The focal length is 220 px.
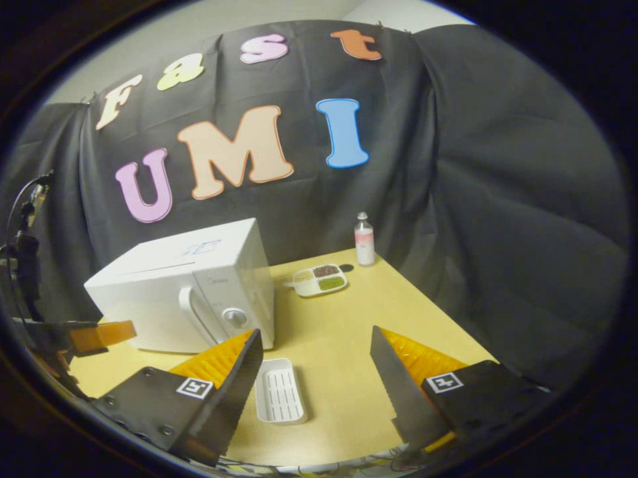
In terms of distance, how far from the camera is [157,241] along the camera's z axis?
1.581 ft

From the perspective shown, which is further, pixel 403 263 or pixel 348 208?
pixel 403 263

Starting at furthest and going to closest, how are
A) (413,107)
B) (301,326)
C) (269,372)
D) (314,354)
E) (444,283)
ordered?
(444,283) → (413,107) → (301,326) → (314,354) → (269,372)

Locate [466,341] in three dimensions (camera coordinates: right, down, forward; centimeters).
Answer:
(29.9, 22.9, 29.7)

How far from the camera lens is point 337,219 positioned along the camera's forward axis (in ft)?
2.389

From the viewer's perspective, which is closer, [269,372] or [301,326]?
[269,372]

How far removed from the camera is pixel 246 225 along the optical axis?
0.478 metres

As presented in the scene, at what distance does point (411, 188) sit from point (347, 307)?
557mm

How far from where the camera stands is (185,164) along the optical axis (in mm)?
558

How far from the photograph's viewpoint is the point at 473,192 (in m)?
0.584

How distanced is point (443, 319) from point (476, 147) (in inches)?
24.75

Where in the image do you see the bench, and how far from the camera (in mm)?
(352, 319), 448 mm

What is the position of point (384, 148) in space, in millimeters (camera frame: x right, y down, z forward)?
(231, -362, 659)

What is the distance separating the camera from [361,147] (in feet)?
2.132

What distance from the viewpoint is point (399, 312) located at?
43.8 cm

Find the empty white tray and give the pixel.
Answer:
(280, 391)

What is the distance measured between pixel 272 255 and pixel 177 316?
0.437 metres

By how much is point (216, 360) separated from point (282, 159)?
2.122ft

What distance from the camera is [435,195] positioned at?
29.51 inches

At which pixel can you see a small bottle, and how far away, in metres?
(363, 240), 0.627 metres
